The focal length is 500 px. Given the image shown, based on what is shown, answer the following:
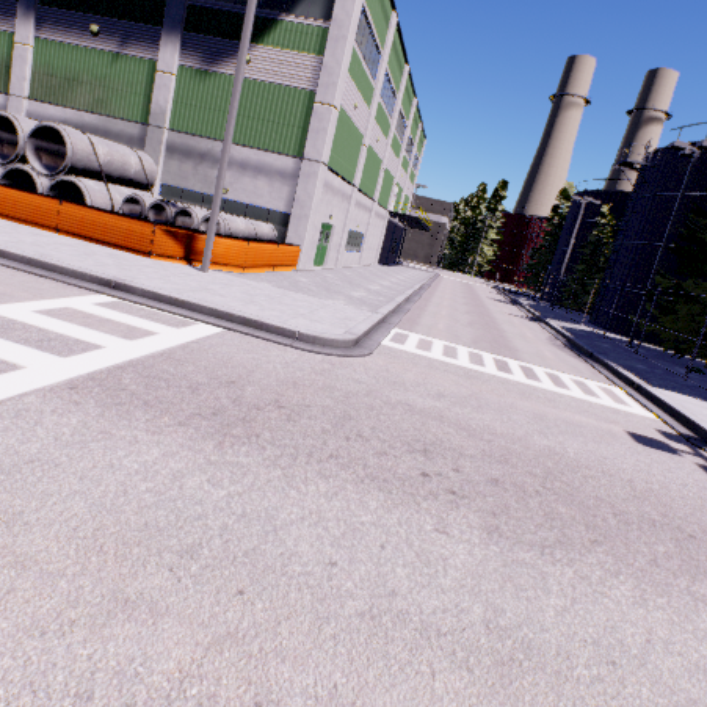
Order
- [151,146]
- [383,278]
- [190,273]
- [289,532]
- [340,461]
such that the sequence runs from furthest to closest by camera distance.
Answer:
[383,278]
[151,146]
[190,273]
[340,461]
[289,532]

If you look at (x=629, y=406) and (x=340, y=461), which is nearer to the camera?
(x=340, y=461)

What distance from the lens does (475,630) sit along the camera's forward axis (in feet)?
11.6

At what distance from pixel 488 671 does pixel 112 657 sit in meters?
2.21

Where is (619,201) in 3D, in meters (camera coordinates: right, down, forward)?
(25.75, -14.77, 48.11)

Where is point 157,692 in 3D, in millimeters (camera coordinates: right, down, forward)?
(-982, 1690, 2575)

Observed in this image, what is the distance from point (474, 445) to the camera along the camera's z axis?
23.0 ft

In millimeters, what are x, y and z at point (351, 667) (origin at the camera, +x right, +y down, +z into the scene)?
(-10, 1823, 3005)

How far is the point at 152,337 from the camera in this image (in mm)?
8337

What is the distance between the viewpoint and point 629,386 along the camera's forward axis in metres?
14.4

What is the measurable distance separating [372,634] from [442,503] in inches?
81.6

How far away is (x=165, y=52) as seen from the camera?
75.7 feet

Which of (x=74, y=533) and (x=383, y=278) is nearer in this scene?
(x=74, y=533)

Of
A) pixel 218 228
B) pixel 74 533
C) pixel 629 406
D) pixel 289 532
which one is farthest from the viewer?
pixel 218 228

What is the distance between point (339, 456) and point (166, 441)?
6.03ft

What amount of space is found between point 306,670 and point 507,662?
1.34 metres

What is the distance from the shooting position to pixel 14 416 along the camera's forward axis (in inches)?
190

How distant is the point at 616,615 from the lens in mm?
4095

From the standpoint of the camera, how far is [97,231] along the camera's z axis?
15.4 meters

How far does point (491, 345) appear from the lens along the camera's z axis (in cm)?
1626

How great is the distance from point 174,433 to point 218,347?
11.9ft

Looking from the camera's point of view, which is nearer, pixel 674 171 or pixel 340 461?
pixel 340 461

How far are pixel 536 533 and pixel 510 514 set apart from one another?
327mm
